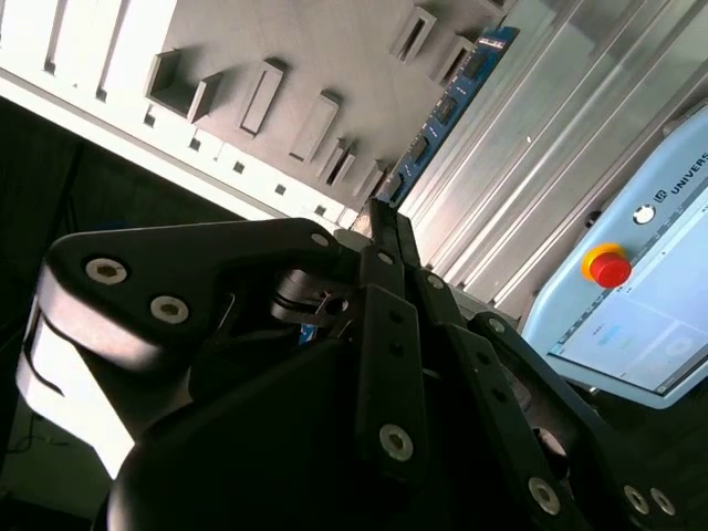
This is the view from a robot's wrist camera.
Compare point (674, 212) with point (62, 184): which one is closer to the camera?

Point (674, 212)

Compare point (554, 118) with point (21, 216): which one is closer to the camera?

Point (554, 118)

Compare point (653, 44) with point (82, 476): which one is closer to the camera?

Point (653, 44)

What is the true 3D distance from point (82, 476) to point (554, 118)?

80.6 inches

Point (653, 44) and point (21, 216): distance?

59.8 inches

Please tell me the depth of point (259, 39) as seen from the camera.

12.6 inches

